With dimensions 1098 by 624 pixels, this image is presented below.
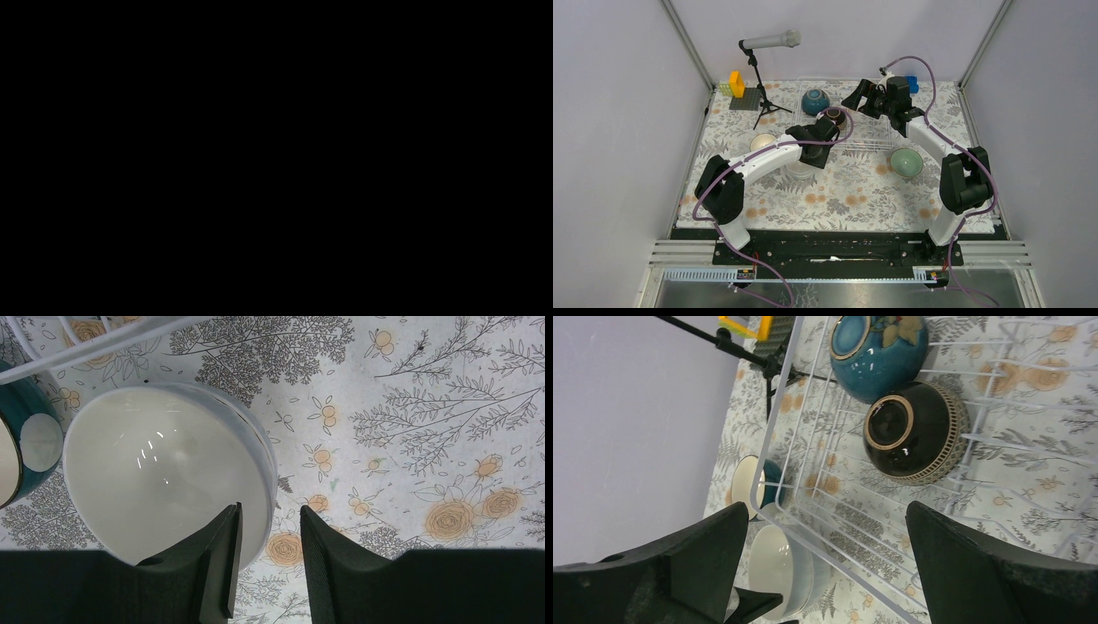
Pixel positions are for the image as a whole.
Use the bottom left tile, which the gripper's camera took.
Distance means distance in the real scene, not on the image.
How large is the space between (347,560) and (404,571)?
0.119 feet

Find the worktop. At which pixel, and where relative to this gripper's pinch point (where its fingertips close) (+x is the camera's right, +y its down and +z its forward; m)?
(418, 412), offset (0.111, -0.064, 0.058)

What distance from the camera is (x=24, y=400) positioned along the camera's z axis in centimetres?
18.1

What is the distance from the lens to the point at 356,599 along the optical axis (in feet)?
0.171

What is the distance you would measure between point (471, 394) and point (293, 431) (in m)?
0.132

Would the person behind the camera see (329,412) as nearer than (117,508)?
No

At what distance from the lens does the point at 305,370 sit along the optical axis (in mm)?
201

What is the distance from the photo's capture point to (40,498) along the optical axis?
26.2 centimetres

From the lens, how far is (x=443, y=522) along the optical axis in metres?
0.242

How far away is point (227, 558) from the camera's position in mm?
103

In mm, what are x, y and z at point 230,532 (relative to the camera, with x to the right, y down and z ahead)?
(-17, 24, 110)

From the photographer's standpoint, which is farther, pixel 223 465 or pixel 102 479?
pixel 223 465

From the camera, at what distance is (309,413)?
214mm

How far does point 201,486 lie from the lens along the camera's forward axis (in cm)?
20.4

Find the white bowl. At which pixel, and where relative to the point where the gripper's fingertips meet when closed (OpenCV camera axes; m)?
(161,476), offset (-0.077, -0.016, 0.044)

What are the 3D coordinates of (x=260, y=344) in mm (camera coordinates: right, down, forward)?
(-10, -92, 197)

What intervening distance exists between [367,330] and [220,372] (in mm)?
108

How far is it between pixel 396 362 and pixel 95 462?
8.13 inches

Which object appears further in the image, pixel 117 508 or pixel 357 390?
pixel 357 390
